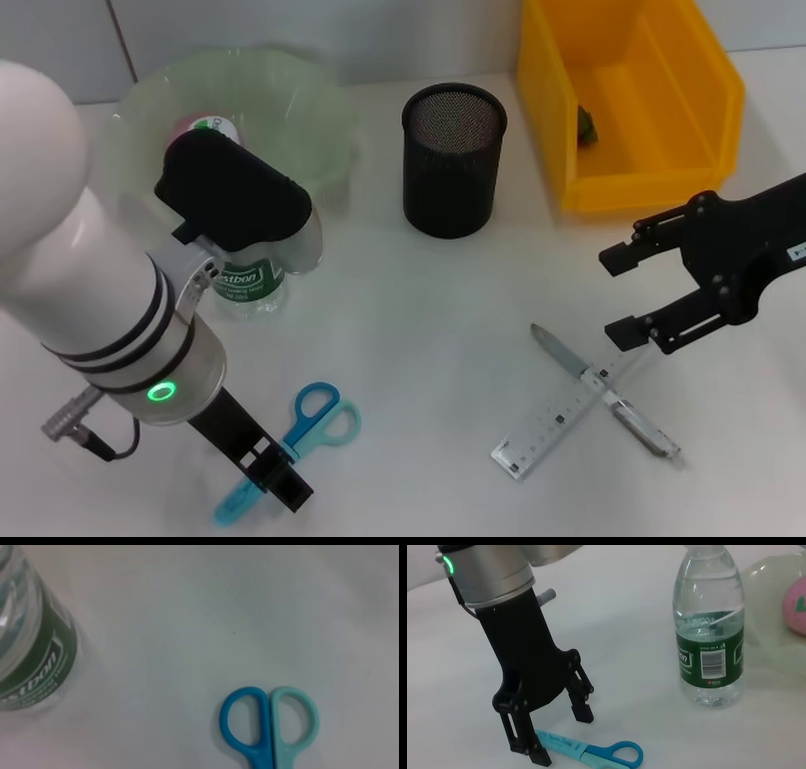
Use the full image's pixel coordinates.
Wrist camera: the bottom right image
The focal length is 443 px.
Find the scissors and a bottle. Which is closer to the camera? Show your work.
Scissors: pixel (596, 753), depth ≈ 41.5 cm
Bottle: pixel (711, 620), depth ≈ 36.9 cm
Depths: 36.9 < 41.5
Closer: bottle
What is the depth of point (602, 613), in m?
0.618
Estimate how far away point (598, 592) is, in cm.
66.8
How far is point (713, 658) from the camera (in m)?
0.389
